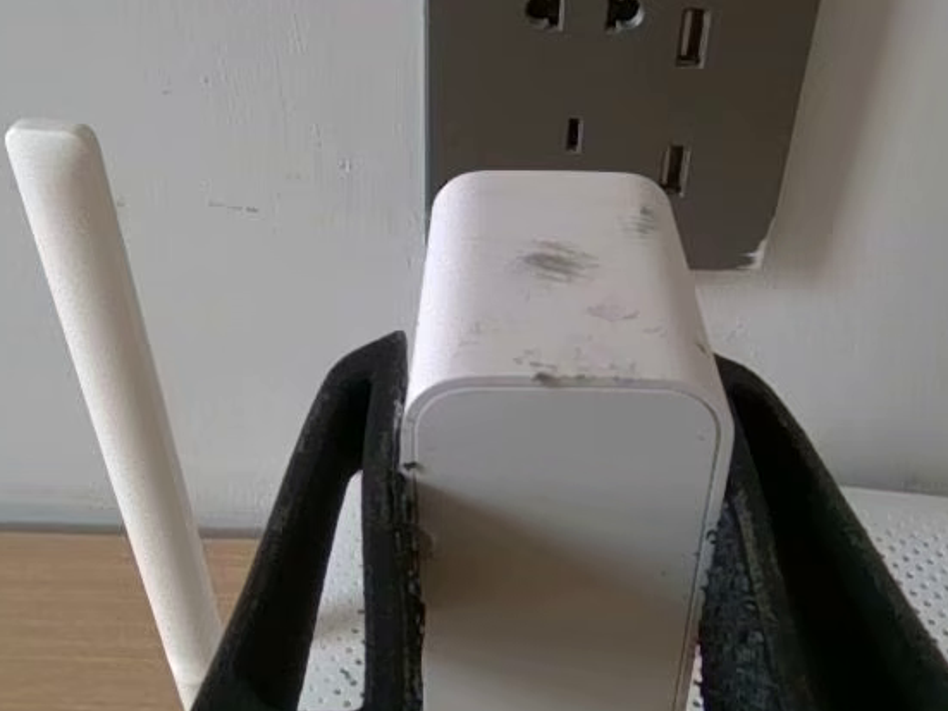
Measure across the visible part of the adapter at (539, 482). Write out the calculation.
Real size ≈ 2.9 cm
Edge pixels: (413, 482), (725, 482)
Size in the image = 725 - 413 = 312 px
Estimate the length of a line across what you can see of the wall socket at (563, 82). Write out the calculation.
Real size ≈ 8.3 cm
Edge pixels: (426, 80), (803, 86)
Size in the image = sqrt((803 - 426)^2 + (86 - 80)^2) = 377 px
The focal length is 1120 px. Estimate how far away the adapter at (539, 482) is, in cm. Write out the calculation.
Distance = focal length * real size / size in the image = 1120 * 2.9 / 312 = 10.4 cm
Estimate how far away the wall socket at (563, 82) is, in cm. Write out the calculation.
Distance = focal length * real size / size in the image = 1120 * 8.3 / 377 = 24.7 cm
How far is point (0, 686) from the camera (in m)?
0.301
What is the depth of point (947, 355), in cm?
30.0
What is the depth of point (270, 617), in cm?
8.7
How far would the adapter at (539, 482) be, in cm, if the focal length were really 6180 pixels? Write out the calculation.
Distance = focal length * real size / size in the image = 6180 * 2.9 / 312 = 57.4 cm
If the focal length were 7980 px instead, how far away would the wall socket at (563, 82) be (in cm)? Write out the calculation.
Distance = focal length * real size / size in the image = 7980 * 8.3 / 377 = 175.7 cm
